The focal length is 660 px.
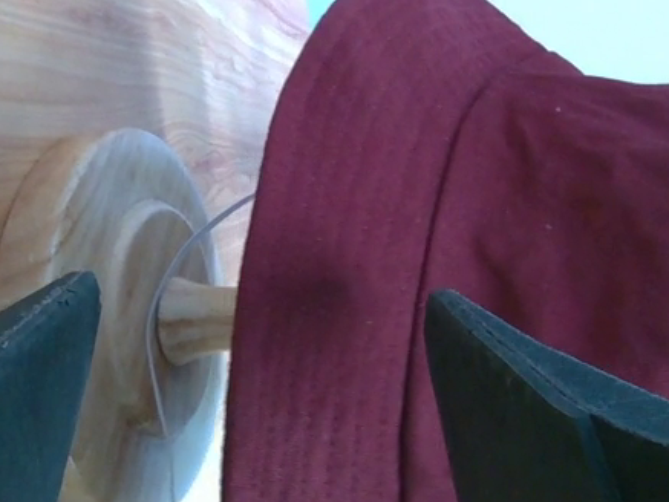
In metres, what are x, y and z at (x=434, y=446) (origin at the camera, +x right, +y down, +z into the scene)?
(0.024, 0.049, 0.172)

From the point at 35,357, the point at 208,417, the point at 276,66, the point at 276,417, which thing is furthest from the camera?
the point at 276,66

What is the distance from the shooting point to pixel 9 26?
0.211 m

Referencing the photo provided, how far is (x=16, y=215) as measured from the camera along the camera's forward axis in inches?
7.98

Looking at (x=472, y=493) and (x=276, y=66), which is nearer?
(x=472, y=493)

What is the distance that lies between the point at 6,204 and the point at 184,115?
0.167 meters

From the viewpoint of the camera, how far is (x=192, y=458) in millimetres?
275

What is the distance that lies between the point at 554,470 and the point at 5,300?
16.5cm

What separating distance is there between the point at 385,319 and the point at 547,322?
42 millimetres

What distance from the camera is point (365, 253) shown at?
16.8cm

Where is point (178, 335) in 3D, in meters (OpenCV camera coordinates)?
(-0.060, 0.032, 0.250)

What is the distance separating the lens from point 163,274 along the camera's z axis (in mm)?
255

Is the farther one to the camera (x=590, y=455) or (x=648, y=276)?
(x=648, y=276)

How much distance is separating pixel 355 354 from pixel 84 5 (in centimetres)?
19.4

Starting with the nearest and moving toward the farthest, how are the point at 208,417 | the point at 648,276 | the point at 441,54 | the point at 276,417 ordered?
the point at 276,417, the point at 648,276, the point at 441,54, the point at 208,417

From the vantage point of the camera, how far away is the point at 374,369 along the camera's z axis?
0.166 m

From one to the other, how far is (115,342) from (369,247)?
0.102 meters

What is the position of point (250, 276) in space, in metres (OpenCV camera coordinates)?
(-0.020, 0.006, 0.150)

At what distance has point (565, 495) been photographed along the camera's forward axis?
8.4 cm

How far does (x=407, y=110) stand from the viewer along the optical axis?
186mm

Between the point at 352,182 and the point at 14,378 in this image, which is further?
the point at 352,182

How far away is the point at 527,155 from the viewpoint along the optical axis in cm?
18.8

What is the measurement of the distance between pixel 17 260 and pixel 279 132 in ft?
0.314
